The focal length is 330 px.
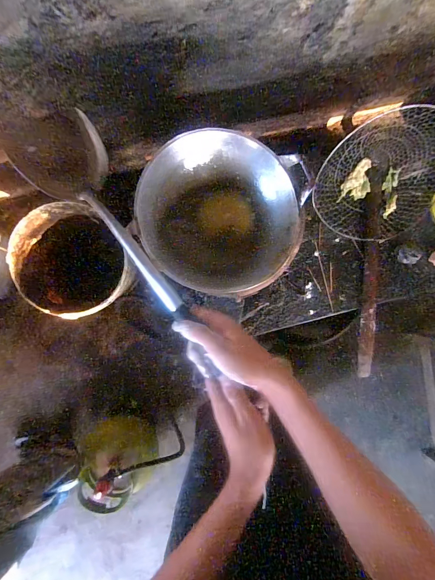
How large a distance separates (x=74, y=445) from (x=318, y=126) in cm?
159.7

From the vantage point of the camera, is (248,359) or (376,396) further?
(376,396)

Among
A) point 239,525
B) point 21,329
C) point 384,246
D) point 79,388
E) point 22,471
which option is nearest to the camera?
point 239,525

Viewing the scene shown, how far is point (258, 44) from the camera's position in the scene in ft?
2.58

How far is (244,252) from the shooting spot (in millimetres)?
674

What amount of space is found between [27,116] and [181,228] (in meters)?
0.48

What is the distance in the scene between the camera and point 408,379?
140.4 centimetres

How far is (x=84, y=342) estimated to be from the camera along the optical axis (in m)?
1.32

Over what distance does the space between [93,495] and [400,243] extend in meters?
1.16

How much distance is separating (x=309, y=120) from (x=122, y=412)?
1393mm

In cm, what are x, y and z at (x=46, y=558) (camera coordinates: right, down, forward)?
(-75.2, 119.2, 143.2)

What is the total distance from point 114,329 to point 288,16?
1131mm

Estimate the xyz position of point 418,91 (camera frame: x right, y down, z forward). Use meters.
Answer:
(0.754, -0.737, 1.210)

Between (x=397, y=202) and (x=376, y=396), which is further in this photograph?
(x=376, y=396)

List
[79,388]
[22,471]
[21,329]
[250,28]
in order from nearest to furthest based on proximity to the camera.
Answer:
[250,28], [22,471], [79,388], [21,329]

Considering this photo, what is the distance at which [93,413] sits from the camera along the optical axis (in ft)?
4.16

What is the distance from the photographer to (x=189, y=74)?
79.6 cm

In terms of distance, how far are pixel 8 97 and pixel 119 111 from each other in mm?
227

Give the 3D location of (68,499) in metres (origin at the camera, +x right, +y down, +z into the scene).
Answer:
(-0.646, 0.914, 1.415)

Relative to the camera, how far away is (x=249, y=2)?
2.153 feet

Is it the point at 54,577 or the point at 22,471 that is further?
the point at 54,577

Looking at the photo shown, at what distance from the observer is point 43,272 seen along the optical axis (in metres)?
1.10

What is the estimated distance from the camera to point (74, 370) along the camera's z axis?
129.2cm
